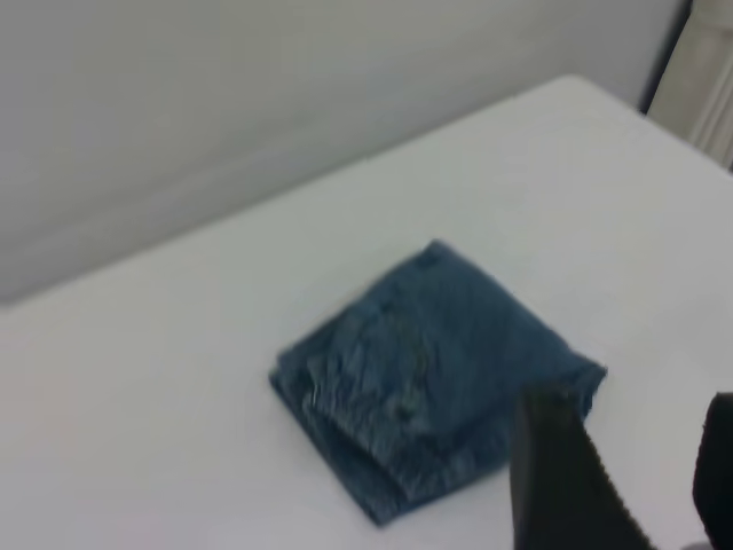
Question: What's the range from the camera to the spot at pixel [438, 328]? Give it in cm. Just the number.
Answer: 65.8

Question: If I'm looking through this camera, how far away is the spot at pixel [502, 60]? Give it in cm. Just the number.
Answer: 102.0

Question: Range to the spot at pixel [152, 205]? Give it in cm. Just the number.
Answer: 84.7

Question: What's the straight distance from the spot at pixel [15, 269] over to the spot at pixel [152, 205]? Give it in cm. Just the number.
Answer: 16.6

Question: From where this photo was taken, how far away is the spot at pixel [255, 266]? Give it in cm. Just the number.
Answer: 77.7

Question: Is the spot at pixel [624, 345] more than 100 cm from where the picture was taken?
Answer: No.

